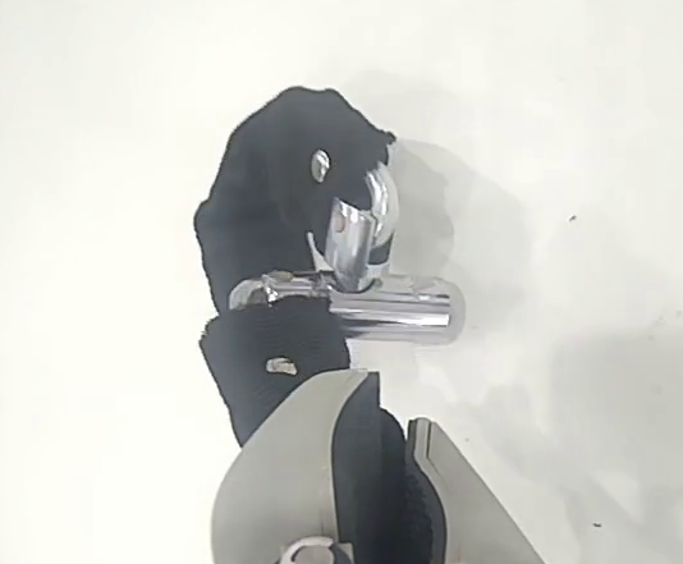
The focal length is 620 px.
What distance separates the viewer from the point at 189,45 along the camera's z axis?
0.880 ft

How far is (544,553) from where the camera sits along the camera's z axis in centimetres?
15.5

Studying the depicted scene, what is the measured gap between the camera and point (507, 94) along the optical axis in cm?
17.7

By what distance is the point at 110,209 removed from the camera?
301mm

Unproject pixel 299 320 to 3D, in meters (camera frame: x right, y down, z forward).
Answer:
(-0.011, 0.010, 0.160)

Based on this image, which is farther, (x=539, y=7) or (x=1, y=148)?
(x=1, y=148)

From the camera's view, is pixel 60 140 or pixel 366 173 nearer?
pixel 366 173

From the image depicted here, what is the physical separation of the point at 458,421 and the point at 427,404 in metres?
0.012

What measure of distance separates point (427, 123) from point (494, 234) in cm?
4.1

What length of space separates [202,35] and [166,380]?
0.448 ft

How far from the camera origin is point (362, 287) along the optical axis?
17.1cm

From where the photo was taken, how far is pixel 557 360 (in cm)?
15.9

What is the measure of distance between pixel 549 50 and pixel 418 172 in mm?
47

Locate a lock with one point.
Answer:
[282,184]

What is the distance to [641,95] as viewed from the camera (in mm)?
153

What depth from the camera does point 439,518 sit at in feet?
0.291

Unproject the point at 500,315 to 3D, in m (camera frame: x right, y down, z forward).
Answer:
(0.044, 0.009, 0.172)

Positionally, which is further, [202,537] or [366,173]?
[202,537]

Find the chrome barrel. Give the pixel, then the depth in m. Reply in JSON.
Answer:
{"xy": [394, 307], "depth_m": 0.171}
